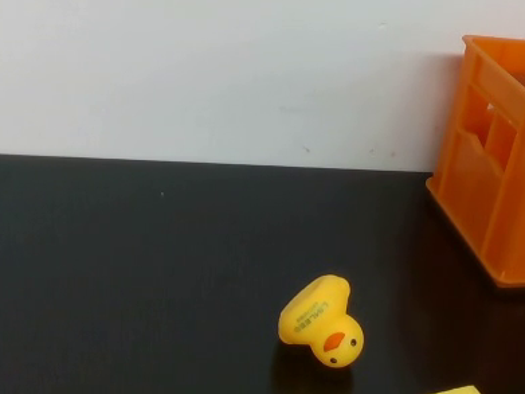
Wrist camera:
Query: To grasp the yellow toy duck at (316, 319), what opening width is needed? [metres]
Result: 0.046 metres, roughly.
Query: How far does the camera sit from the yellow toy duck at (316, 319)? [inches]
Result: Close to 17.7 inches.
